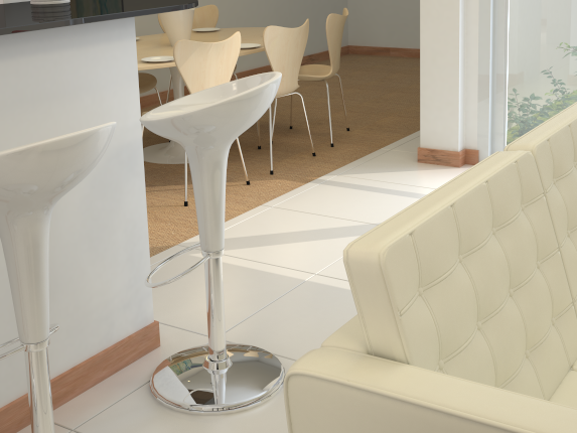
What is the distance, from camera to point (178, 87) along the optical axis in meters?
5.86

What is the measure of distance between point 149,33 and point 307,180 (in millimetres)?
2898

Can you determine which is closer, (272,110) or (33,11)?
(33,11)

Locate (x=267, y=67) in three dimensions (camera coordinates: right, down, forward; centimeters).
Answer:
(-22, -152, 902)

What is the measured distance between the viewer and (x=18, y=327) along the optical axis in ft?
7.45

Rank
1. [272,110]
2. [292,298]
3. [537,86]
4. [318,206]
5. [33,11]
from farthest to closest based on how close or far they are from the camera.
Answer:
[272,110] > [537,86] > [318,206] > [292,298] > [33,11]

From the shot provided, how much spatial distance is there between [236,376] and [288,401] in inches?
56.3

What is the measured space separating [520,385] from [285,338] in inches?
60.3

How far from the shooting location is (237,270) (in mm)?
3942

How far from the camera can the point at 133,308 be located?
3135 mm

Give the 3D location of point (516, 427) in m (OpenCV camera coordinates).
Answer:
(0.32, 0.30, 1.31)

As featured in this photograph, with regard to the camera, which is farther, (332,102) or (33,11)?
(332,102)

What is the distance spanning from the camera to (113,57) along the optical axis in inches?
112

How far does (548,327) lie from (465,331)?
0.41m

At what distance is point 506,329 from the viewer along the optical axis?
1823mm

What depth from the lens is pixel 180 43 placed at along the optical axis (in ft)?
15.1

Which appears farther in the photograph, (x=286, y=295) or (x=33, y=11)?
(x=286, y=295)

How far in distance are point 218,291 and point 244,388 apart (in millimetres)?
310

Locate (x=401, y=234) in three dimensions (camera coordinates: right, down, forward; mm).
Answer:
(195, 30, 1557)

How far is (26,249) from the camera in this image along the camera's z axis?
7.15ft

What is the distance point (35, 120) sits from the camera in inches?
104

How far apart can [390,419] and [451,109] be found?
413cm

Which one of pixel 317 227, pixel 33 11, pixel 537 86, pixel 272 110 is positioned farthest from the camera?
pixel 272 110
